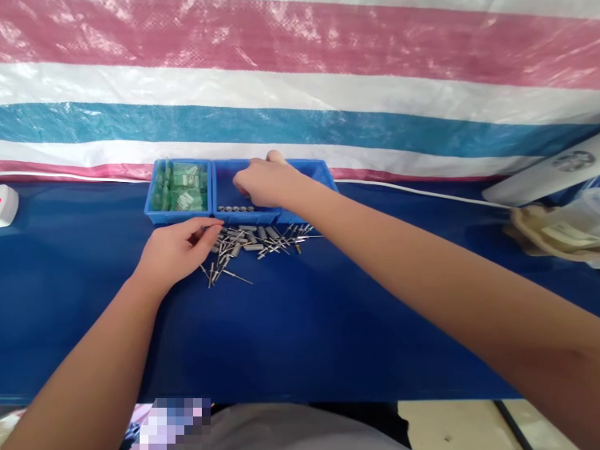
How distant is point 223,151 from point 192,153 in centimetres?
5.1

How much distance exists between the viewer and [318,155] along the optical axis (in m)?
0.47

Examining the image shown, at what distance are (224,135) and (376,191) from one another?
1.091 ft

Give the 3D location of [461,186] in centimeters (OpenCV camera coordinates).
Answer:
(30.5, -10.7, 64.8)

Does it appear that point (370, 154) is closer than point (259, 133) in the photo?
No

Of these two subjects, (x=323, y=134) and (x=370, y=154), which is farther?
(x=370, y=154)

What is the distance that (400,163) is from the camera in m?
0.51

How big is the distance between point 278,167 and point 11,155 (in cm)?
43.5

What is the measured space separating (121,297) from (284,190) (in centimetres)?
25.3

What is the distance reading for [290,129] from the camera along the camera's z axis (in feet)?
1.29

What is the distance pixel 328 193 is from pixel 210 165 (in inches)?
8.34

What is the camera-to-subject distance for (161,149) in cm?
35.5

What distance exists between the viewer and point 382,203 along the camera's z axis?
23.44 inches

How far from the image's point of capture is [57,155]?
293mm

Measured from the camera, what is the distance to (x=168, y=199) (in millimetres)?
354

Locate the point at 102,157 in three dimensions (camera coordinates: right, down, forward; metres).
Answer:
(-0.312, -0.146, 0.326)

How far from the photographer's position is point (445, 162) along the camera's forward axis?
518mm

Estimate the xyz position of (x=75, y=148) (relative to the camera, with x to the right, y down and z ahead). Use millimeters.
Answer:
(-336, -158, 294)

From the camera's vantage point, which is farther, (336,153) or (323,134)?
(336,153)

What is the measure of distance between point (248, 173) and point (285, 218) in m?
0.12

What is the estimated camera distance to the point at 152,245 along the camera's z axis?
0.27 meters
